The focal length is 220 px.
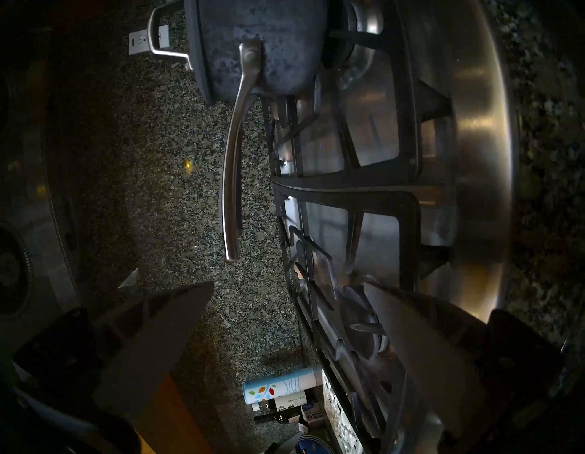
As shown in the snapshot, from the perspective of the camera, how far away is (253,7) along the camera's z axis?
124 mm

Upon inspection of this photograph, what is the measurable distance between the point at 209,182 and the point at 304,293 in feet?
1.231

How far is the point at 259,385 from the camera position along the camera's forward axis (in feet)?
1.930

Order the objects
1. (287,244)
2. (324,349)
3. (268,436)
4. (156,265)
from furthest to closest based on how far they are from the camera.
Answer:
(268,436) > (156,265) > (287,244) > (324,349)

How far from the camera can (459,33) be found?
0.241 ft

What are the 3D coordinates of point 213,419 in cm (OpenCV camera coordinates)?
(-28.8, 74.0, 72.7)

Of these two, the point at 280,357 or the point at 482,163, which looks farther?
the point at 280,357

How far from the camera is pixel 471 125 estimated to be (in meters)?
0.086

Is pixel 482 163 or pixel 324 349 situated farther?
pixel 324 349

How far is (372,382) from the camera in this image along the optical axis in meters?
0.200

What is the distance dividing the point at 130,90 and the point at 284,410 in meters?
1.044

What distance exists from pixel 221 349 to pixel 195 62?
2.483 ft

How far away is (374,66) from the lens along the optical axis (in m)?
0.138

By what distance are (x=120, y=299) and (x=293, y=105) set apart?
0.681m

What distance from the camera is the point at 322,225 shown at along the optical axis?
0.276m

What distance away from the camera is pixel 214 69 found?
155mm

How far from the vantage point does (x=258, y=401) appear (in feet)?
1.893

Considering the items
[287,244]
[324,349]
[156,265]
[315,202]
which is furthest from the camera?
[156,265]

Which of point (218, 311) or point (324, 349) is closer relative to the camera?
point (324, 349)

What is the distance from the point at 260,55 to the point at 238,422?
3.598 ft

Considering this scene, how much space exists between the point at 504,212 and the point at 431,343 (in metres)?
0.065

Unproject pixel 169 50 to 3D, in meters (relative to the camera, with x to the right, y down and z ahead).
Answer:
(-0.103, -0.151, 0.164)

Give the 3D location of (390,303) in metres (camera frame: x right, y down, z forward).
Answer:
(0.043, 0.033, 0.090)
